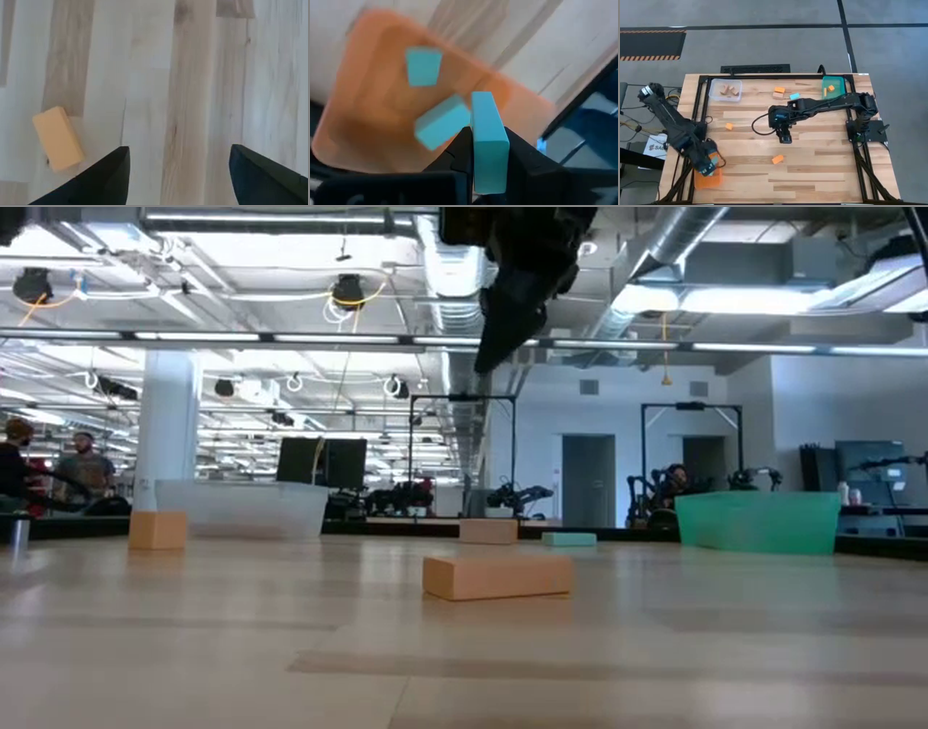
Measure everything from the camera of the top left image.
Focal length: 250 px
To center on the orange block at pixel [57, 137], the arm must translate left.
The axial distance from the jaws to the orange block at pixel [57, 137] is 12.7 centimetres.
